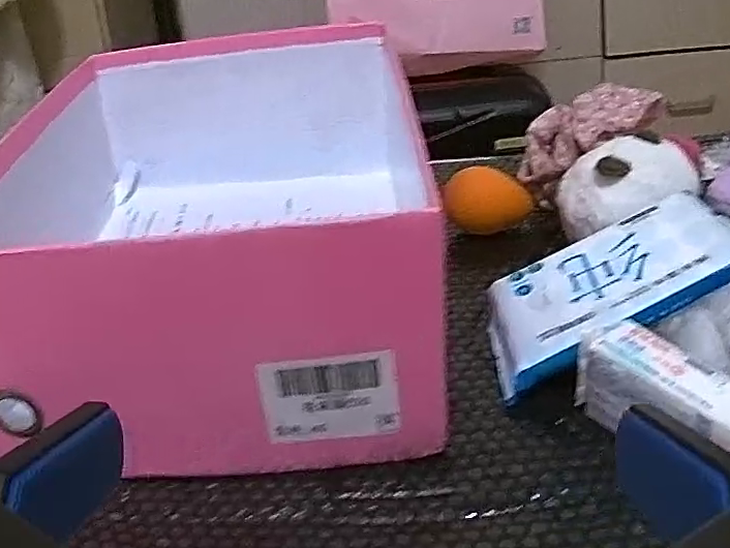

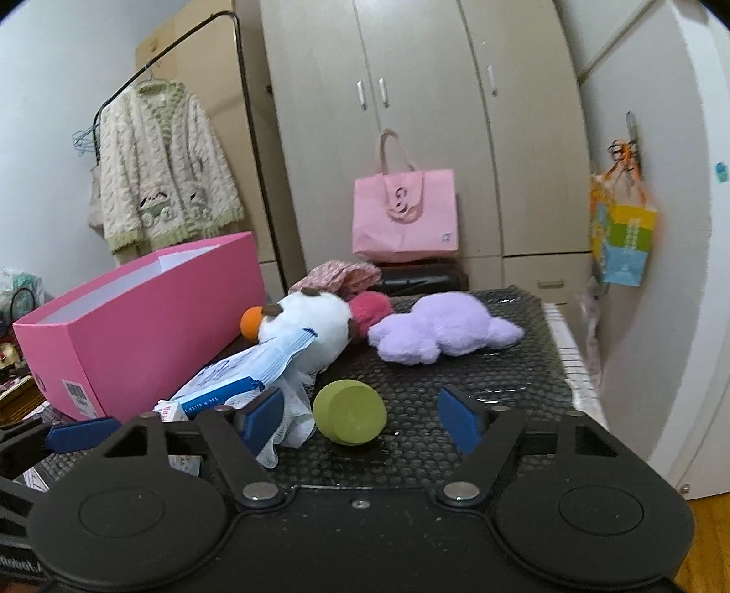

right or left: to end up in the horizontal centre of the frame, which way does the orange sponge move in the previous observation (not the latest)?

left

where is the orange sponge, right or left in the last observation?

left

